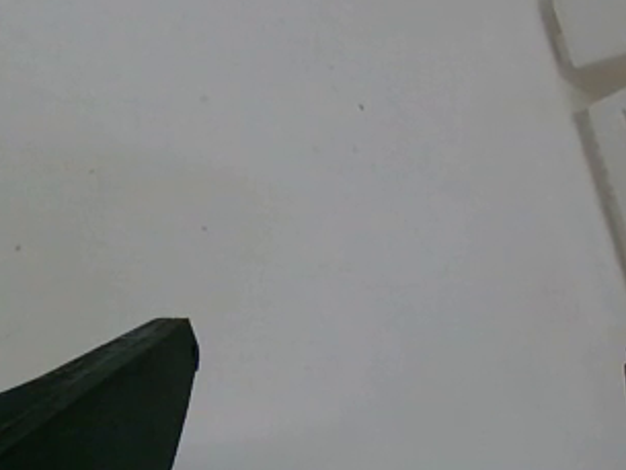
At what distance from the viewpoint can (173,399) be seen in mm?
147

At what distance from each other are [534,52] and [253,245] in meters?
0.289

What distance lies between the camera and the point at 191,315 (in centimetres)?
26.9

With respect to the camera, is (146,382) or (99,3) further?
(99,3)

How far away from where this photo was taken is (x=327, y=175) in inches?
13.05

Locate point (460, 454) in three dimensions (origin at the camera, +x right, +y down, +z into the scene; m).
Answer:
(0.066, 0.098, 0.351)

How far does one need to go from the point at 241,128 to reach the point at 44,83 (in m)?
0.075

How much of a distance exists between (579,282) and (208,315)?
28.1 centimetres

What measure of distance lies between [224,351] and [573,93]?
1.160 feet

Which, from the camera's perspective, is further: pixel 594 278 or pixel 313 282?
pixel 594 278

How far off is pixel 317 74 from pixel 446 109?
93mm

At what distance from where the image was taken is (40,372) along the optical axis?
230mm

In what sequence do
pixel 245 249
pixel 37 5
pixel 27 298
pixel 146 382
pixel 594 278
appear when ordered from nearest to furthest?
pixel 146 382 < pixel 27 298 < pixel 37 5 < pixel 245 249 < pixel 594 278

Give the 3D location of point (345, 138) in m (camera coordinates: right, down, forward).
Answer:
(0.015, -0.041, 0.346)

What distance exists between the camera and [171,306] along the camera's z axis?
26.4 centimetres

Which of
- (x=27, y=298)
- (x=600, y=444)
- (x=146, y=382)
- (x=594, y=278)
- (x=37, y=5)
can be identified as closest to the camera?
(x=146, y=382)

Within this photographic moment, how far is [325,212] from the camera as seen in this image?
325 mm

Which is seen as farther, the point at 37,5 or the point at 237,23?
the point at 237,23

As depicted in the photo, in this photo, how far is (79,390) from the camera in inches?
4.38

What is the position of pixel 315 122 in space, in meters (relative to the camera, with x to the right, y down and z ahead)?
(0.002, -0.046, 0.334)

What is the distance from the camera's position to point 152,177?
0.271 m

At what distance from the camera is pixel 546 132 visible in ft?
1.601
